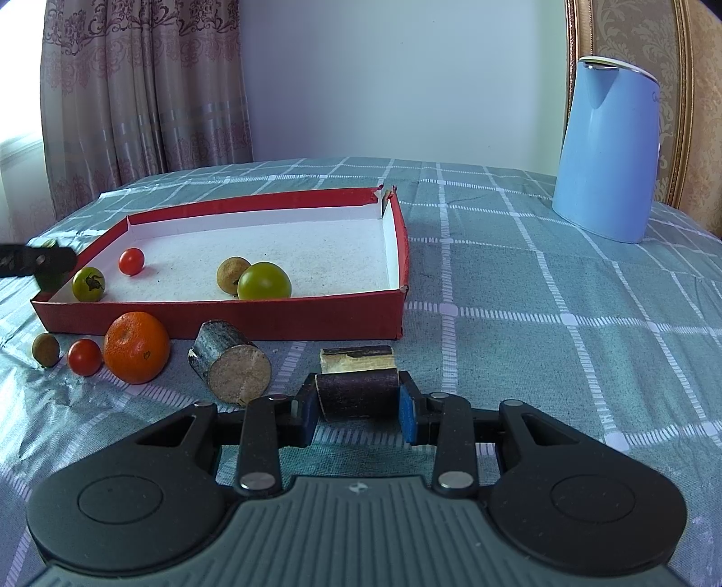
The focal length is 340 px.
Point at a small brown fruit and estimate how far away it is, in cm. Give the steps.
Pixel: (231, 267)
Endpoints: (223, 291), (238, 257)
Apparent size = √((238 − 223)² + (291 − 257)²) = 37 px
True size ≈ 2.8 cm
Depth = focal length × true size / apparent size = 340 × 2.8 / 37 = 25.7 cm
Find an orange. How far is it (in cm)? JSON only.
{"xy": [136, 347], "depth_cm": 16.2}
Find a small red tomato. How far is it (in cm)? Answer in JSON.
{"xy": [84, 355], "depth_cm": 16.7}
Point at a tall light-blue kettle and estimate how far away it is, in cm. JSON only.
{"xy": [610, 151], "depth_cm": 29.4}
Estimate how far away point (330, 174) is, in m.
0.54
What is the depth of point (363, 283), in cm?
25.3
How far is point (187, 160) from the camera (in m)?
1.04
